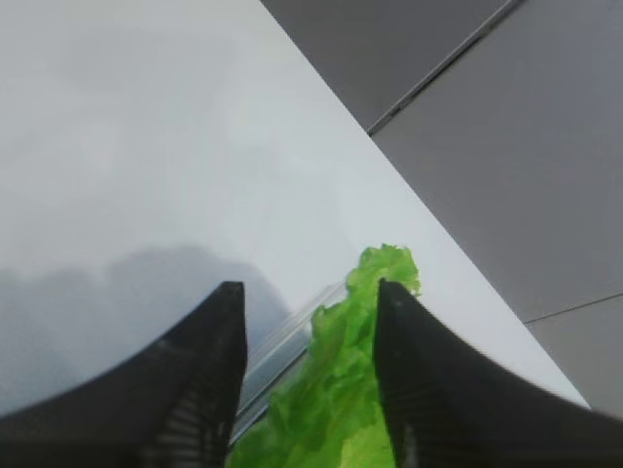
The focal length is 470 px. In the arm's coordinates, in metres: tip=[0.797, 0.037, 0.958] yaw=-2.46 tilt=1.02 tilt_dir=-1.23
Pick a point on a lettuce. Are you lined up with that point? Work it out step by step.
Lettuce: at (323, 421)
Going straight down, the gripper lands at: (183, 398)
Gap right in the picture: about 0.014 m
Gap up in the picture: about -0.021 m
Picture right, in the arm's axes = (cos(yaw), sin(yaw)) = (cos(-2.46), sin(-2.46)) = (-0.777, -0.630)
Picture up, in the arm's axes = (-sin(yaw), cos(yaw)) = (0.630, -0.777)
Move = gap right * picture right + gap up * picture up = 0.014 * (-0.777, -0.630) + (-0.021) * (0.630, -0.777) = (-0.024, 0.007) m
Goal = tip + move = (0.797, 0.037) + (-0.024, 0.007) = (0.773, 0.044) m
Distance to move = sqrt((-0.024)^2 + 0.007^2) = 0.025 m
Lined up (within 0.02 m)? 0.025 >= 0.02, so no
